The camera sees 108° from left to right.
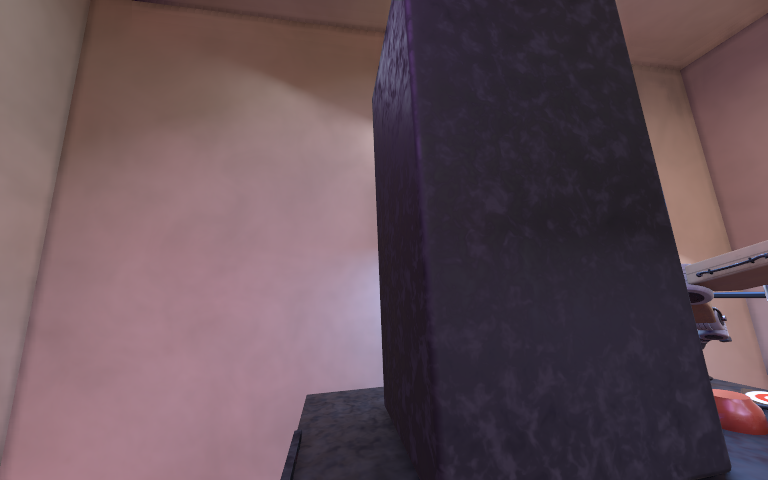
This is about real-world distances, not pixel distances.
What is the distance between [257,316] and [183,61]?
154.4 centimetres

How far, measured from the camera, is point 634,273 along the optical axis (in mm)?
611

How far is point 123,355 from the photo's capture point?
1309mm

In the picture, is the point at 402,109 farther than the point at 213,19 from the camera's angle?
No

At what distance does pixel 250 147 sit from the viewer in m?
1.610

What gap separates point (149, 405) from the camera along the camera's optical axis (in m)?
1.288

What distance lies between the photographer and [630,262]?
0.615 metres

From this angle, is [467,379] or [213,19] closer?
[467,379]

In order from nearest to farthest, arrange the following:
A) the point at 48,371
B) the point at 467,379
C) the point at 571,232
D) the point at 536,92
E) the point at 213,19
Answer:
the point at 467,379
the point at 571,232
the point at 536,92
the point at 48,371
the point at 213,19

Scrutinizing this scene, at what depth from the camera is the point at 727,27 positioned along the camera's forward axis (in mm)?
2014

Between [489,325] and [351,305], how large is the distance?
1.092 meters

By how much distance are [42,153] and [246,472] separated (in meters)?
1.794

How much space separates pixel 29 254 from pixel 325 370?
4.784ft

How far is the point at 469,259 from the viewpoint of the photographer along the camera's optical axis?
21.61 inches

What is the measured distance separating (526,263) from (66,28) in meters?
2.438

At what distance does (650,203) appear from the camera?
65.8cm

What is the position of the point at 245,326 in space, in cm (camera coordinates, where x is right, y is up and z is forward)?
(-70.3, -43.9, 142.3)

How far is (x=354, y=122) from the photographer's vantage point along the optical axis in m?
1.759

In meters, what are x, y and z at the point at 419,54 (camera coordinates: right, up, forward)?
(0.079, 0.414, 0.626)

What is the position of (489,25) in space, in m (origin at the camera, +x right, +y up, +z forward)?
(0.256, 0.520, 0.680)

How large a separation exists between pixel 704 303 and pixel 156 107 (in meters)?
2.461

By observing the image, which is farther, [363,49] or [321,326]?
[363,49]

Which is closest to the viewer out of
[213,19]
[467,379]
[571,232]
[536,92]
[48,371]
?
[467,379]
